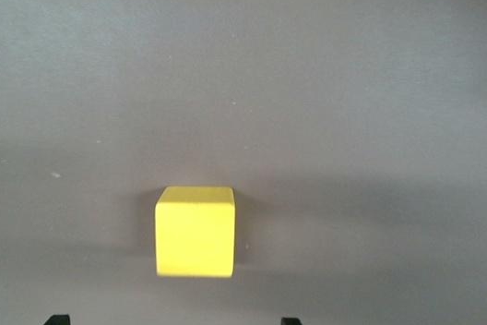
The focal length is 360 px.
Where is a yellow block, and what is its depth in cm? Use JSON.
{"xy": [195, 217], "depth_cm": 22.4}
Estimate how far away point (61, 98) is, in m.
0.257
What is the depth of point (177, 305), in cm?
29.4
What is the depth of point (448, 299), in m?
0.285
